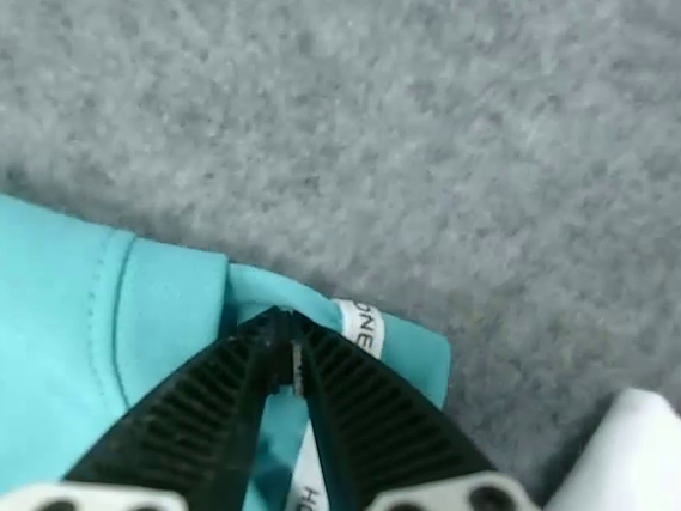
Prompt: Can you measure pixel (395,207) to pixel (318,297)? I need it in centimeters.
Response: 2.5 centimeters

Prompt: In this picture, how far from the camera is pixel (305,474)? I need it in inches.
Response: 4.6 inches

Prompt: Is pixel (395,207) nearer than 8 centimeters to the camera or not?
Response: no

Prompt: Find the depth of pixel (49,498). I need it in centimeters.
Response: 7.3 centimeters

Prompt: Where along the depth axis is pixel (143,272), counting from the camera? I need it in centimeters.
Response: 10.2 centimeters

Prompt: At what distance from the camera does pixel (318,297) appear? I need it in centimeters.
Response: 11.3 centimeters

